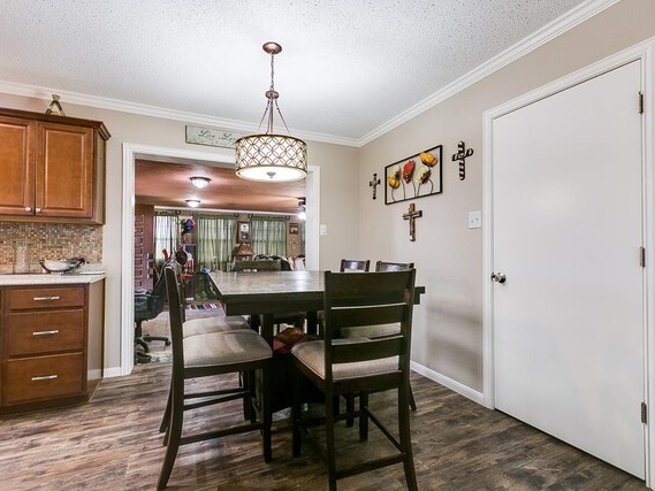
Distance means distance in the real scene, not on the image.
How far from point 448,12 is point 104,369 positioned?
3.58 meters

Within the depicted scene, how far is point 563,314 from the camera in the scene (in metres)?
1.95

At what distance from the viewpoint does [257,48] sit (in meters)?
2.21

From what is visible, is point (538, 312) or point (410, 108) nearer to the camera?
point (538, 312)

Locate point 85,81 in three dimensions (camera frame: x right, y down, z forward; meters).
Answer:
(-1.83, -1.25, 2.62)

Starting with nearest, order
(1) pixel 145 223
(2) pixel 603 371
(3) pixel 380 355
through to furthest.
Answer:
(3) pixel 380 355, (2) pixel 603 371, (1) pixel 145 223

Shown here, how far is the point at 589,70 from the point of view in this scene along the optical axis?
6.02ft

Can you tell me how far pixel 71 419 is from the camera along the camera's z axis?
220 cm

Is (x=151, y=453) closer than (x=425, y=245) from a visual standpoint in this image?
Yes

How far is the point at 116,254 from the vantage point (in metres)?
2.98

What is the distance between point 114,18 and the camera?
6.32 feet

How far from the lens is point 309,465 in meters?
1.74

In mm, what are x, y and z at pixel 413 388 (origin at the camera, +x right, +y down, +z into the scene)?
(684, 1133, 2772)

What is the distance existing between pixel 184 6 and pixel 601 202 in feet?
7.81

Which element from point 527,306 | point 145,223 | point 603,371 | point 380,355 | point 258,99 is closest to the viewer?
point 380,355

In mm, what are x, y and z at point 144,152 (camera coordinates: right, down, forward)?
(-1644, -837, 3113)

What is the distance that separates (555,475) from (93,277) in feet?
10.0

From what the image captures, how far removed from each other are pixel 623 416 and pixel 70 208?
3.67 m

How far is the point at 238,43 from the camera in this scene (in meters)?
2.15

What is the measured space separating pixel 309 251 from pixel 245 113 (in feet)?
5.12

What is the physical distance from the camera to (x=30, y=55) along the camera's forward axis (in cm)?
229

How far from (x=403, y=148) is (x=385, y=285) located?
2.23 meters
